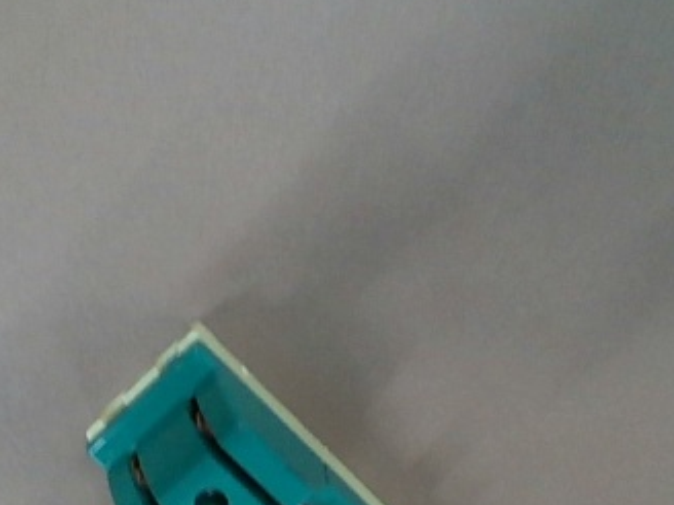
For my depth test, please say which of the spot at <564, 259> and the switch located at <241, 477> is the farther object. the spot at <564, 259>
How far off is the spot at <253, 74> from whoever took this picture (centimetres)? about 22.4 centimetres
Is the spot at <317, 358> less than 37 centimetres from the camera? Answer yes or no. yes
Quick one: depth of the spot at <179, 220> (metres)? about 0.226 metres
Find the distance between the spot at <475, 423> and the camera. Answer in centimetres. about 24.5 centimetres
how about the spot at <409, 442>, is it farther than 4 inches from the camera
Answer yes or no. yes
